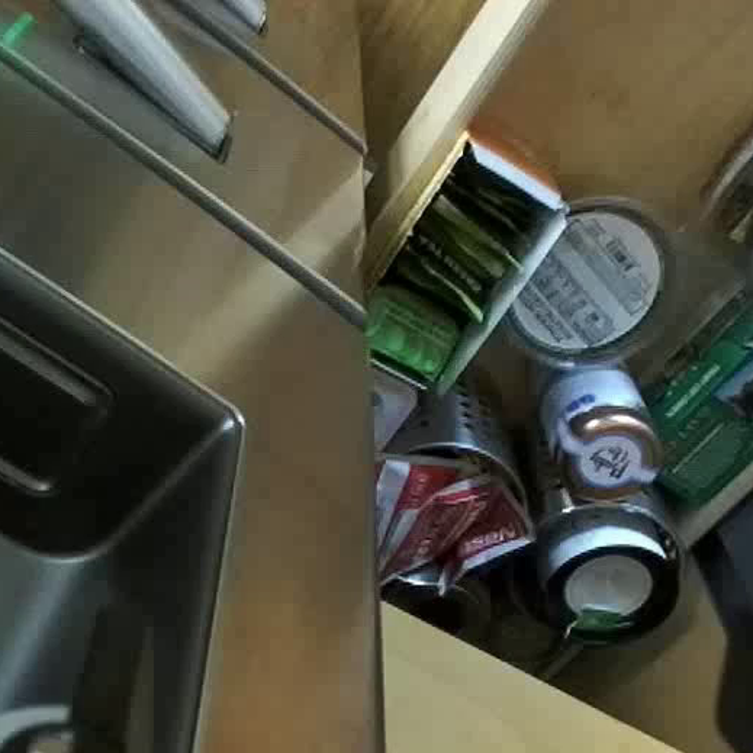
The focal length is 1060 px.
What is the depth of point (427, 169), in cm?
61.6
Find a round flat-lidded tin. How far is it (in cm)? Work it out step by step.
Pixel: (588, 302)
Edges: (552, 366), (645, 215)
Span in pixels = sqrt((645 - 552)**2 + (366 - 215)**2) = 177 px
Physical span ~ 10.9 cm
Depth = focal length * physical span / span in pixels = 1060 * 10.9 / 177 = 65.3 cm
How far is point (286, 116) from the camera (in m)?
0.585
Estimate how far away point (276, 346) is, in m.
0.374
